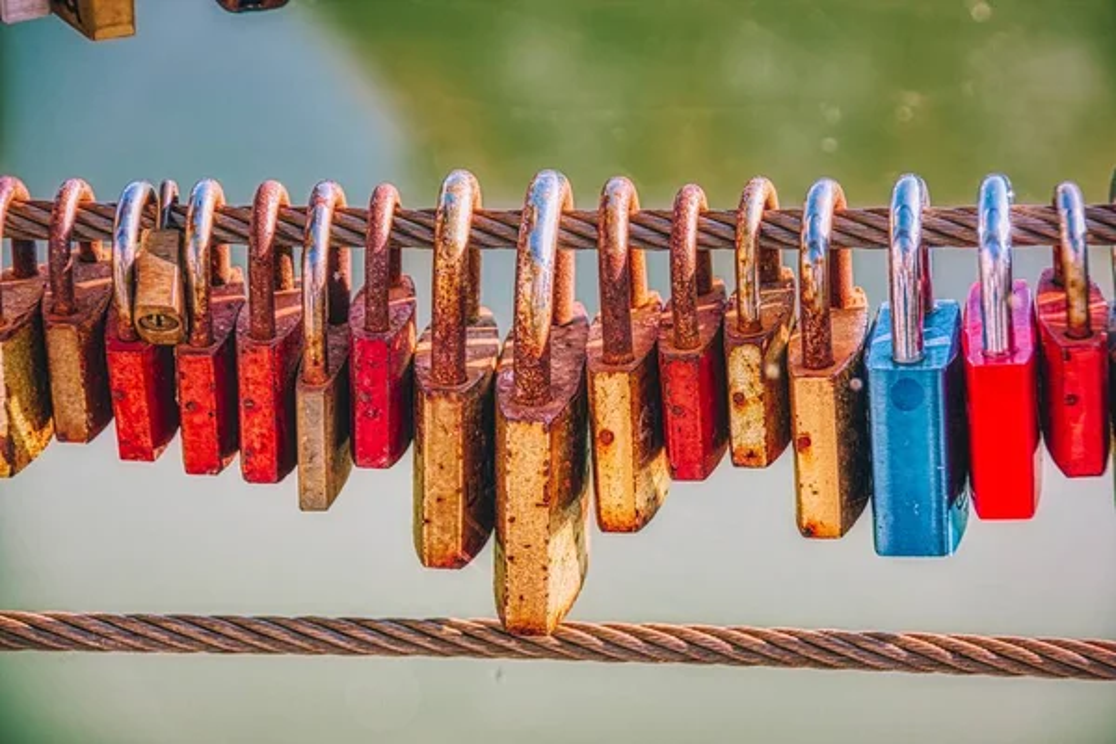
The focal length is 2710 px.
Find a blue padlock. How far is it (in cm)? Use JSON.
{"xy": [917, 398], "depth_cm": 49.2}
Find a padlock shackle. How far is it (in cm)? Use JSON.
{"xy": [540, 283], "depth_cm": 49.9}
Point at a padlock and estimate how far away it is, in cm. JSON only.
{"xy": [544, 428], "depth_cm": 50.1}
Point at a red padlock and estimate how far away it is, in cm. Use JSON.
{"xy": [999, 369], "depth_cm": 48.5}
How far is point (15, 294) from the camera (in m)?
0.551
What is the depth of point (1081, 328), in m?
0.487
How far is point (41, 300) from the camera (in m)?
0.544
